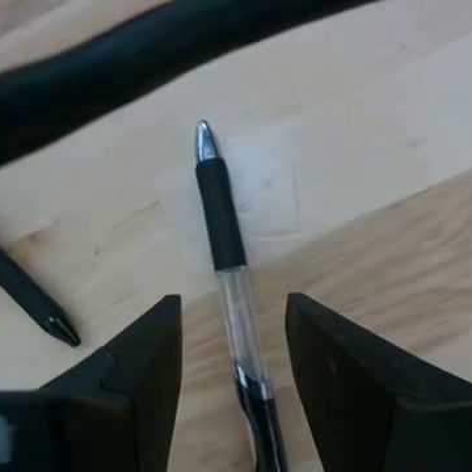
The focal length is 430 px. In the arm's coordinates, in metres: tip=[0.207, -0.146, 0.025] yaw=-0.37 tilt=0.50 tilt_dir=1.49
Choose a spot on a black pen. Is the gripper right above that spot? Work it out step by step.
Black pen: at (253, 380)
Going straight down, the gripper lands at: (247, 309)
Offset right in the picture ≈ 0.002 m
Offset up in the picture ≈ -0.024 m
Picture right, in the arm's axes = (cos(yaw), sin(yaw)) = (cos(-0.37), sin(-0.37)) = (0.932, -0.362)
Picture up, in the arm's axes = (-sin(yaw), cos(yaw)) = (0.362, 0.932)
Move = offset right × picture right + offset up × picture up = 0.002 × (0.932, -0.362) + (-0.024) × (0.362, 0.932) = (-0.007, -0.023) m
New position = tip + move = (0.207, -0.146) + (-0.007, -0.023) = (0.200, -0.169) m
Length of the move = √((-0.007)² + (-0.023)²) = 0.024 m
Lined up (within 0.02 m)? 0.024 ≥ 0.02, so no
